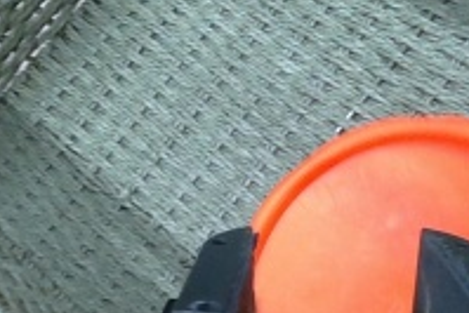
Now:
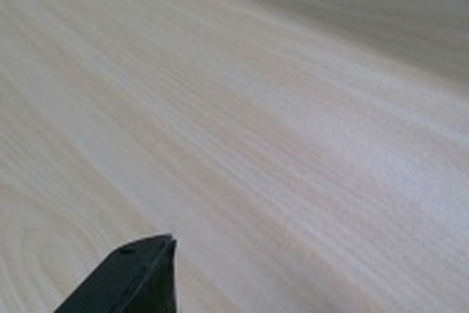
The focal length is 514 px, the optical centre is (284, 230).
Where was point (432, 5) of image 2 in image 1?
out of view
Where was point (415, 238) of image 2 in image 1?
out of view
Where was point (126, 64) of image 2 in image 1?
out of view
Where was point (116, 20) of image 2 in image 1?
out of view
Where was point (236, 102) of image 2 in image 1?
out of view
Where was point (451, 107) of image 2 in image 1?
out of view
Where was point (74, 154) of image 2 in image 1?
out of view
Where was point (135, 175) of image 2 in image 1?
out of view
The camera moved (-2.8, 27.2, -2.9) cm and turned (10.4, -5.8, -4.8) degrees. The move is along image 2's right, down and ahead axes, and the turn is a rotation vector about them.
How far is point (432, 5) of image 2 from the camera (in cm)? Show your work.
In image 1: out of view, so can't triangulate
Depth ≈ 18.5 cm
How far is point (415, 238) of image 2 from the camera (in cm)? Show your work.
In image 1: out of view, so can't triangulate
Depth ≈ 14.5 cm
